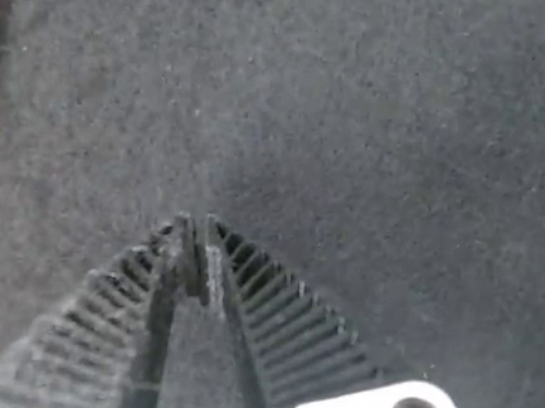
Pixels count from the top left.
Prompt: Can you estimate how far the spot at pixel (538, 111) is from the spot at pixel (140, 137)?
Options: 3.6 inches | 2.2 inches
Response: 3.6 inches

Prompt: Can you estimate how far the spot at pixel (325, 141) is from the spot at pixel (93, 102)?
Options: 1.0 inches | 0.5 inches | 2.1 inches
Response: 2.1 inches

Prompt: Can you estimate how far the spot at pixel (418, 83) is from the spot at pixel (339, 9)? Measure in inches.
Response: 1.0 inches

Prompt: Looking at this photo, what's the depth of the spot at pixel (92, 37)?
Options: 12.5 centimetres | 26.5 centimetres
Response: 12.5 centimetres

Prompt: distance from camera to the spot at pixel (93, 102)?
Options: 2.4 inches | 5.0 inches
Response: 5.0 inches

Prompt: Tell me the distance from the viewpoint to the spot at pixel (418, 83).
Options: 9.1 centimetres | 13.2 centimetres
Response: 13.2 centimetres

